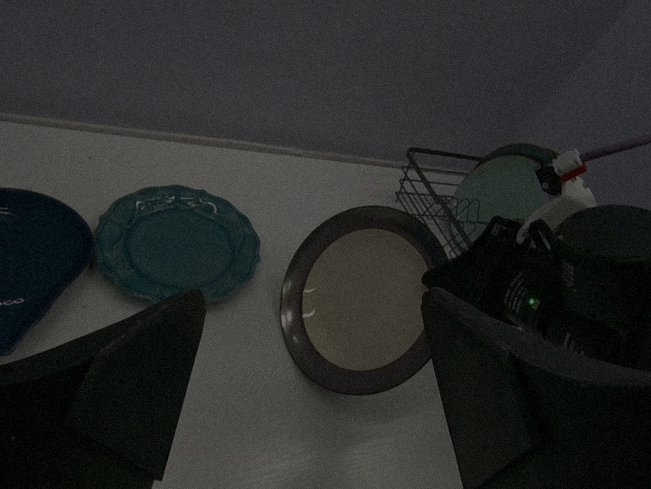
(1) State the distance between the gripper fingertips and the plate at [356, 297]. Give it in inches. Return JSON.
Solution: {"value_in": 13}
